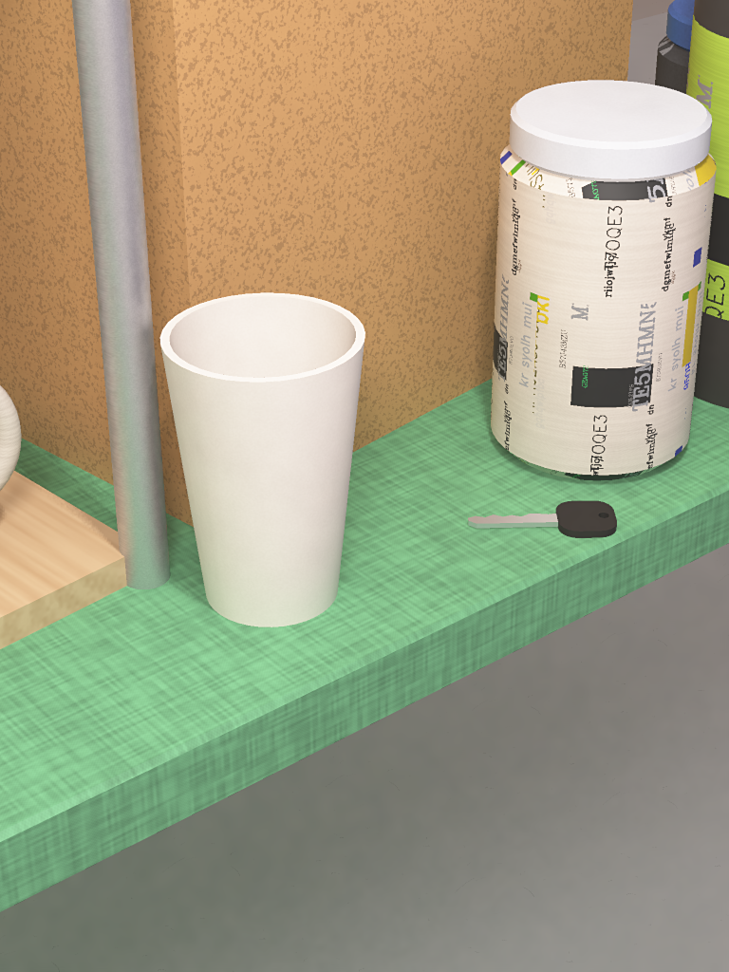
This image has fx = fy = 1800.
Give me the depth of the surface at x=539, y=951. [m] Answer in JSON. -> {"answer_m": 1.343}
Give an estimate of the distance between the key at x=564, y=518 and the surface at x=657, y=544. [m] Answer in JSON. -> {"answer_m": 0.040}
distance camera the jar at x=600, y=276
[m] Answer in JSON. -> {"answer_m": 0.659}
